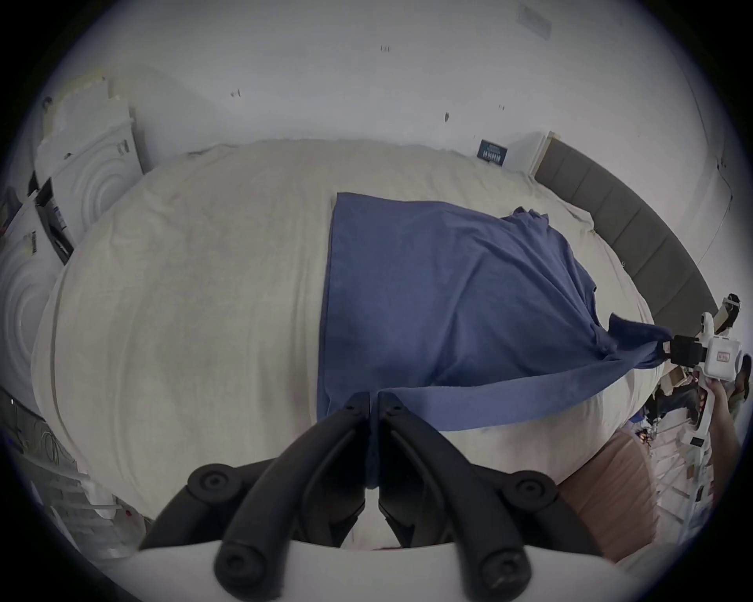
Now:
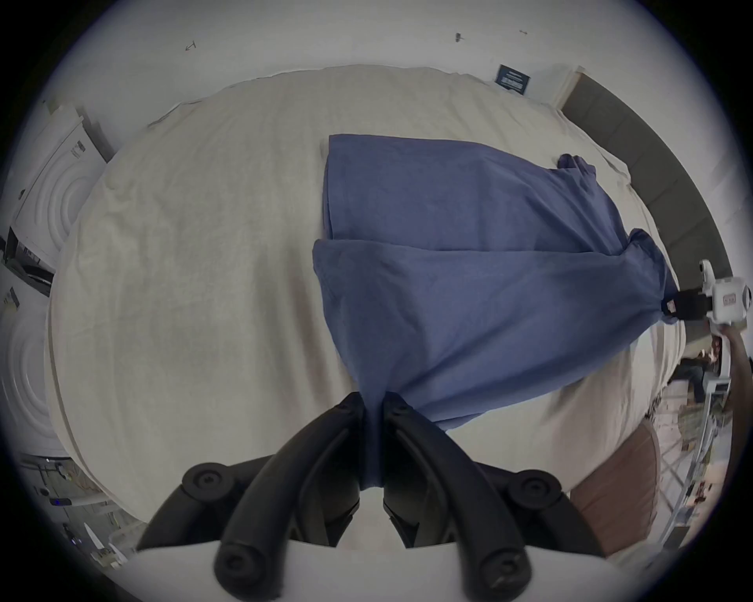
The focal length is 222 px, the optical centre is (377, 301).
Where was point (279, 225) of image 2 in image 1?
[298, 244]
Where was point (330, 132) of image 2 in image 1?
[338, 190]
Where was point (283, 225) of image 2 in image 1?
[300, 245]
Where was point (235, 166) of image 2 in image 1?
[267, 203]
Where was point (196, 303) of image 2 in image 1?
[229, 283]
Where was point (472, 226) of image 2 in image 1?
[428, 256]
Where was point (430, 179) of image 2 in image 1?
[402, 227]
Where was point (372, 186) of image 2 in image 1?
[362, 228]
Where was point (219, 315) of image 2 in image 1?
[246, 291]
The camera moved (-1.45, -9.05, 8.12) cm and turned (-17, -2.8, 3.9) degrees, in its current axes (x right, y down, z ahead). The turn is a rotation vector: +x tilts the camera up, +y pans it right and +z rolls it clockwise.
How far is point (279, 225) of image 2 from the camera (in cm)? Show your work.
In image 1: (298, 244)
Lens distortion: too large to triangulate
Estimated depth ≈ 20.3 cm
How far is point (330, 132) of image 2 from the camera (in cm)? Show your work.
In image 1: (338, 190)
Lens distortion: too large to triangulate
Estimated depth ≈ 26.2 cm
